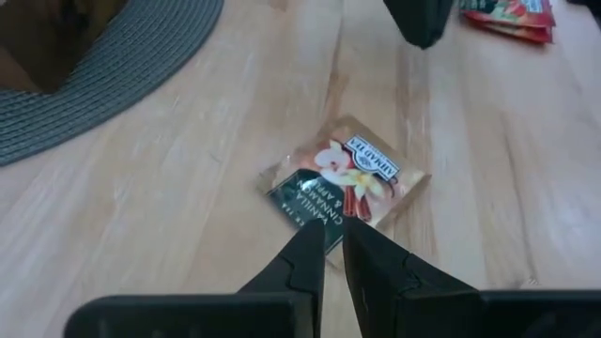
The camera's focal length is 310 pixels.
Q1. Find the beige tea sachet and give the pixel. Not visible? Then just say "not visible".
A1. (343, 183)

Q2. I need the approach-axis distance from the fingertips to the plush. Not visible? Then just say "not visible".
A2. not visible

